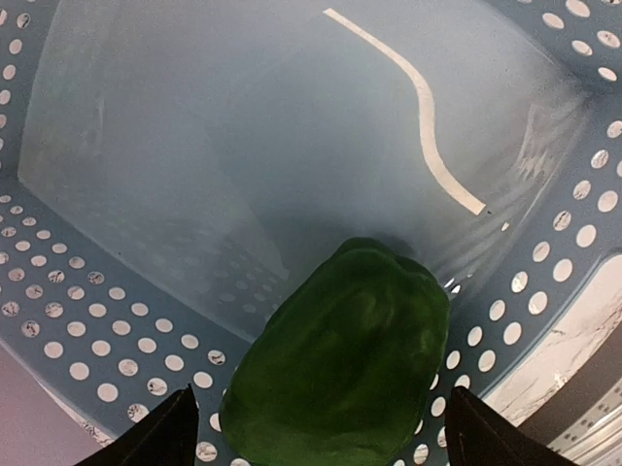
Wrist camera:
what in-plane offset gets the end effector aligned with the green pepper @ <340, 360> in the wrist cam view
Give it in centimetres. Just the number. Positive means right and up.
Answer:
[+0.6, +1.3]
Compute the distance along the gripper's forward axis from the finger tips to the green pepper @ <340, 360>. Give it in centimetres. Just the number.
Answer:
0.9
